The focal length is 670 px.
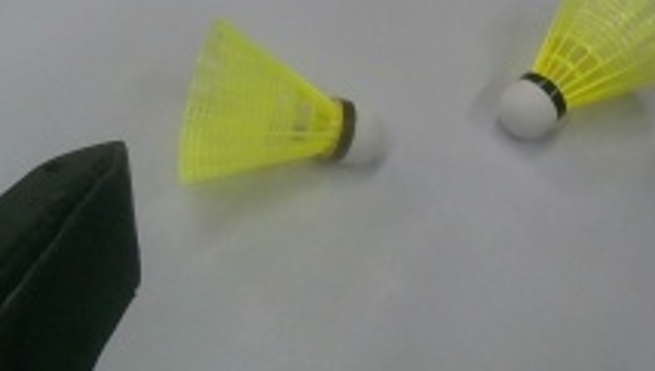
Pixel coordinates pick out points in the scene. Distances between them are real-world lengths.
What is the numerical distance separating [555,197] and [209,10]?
0.187m

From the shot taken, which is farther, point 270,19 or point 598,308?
point 270,19

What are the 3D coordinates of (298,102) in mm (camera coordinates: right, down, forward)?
(-11, -32, 259)

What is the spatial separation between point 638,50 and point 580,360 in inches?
5.48

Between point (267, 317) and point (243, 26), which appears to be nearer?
point (267, 317)

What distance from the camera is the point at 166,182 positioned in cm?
27.2

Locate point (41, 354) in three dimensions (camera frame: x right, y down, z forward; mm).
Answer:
(-29, 17, 70)

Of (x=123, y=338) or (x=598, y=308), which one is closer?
(x=123, y=338)

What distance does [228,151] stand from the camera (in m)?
0.256

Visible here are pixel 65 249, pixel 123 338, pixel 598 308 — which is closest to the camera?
pixel 65 249

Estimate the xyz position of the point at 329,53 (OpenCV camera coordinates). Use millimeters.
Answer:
(1, -65, 322)

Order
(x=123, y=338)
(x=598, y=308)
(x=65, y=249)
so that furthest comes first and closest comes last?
1. (x=598, y=308)
2. (x=123, y=338)
3. (x=65, y=249)

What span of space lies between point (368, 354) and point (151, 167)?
115 millimetres

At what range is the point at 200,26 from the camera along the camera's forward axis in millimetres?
320

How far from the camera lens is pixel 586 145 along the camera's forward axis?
314 millimetres

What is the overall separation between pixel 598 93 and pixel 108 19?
0.764 feet

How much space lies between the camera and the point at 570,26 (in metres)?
0.299

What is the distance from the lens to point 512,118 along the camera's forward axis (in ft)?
0.975

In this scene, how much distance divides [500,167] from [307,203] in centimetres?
9.1

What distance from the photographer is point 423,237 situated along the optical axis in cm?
27.5

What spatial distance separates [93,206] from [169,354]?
0.558ft

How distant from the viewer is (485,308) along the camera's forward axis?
26.3 cm

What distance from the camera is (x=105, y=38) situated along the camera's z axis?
0.307 metres
